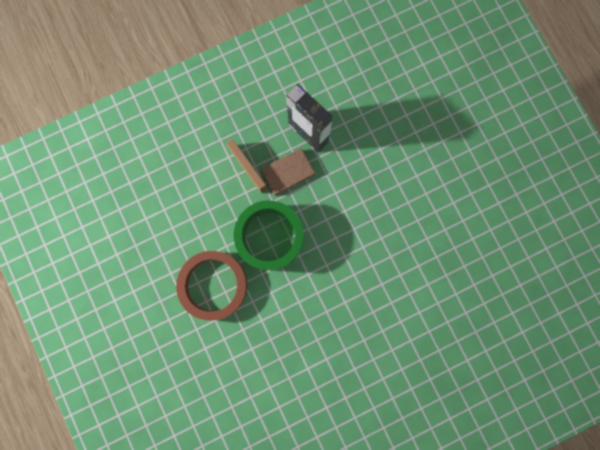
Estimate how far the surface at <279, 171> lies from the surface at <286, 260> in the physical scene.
141 millimeters
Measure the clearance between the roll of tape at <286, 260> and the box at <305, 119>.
101 millimeters
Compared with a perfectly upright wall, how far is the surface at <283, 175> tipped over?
90 deg
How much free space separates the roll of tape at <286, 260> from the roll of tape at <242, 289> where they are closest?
11 millimeters
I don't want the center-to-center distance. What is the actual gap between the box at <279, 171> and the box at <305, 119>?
16 millimeters
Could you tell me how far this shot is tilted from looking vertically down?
7 deg
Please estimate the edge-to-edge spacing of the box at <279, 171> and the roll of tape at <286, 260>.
14 millimeters
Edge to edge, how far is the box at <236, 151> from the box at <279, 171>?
5 millimeters
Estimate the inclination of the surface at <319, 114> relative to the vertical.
90 deg
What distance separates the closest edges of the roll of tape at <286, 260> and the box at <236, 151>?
19 millimeters
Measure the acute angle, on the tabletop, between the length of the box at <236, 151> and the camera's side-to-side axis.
54 deg
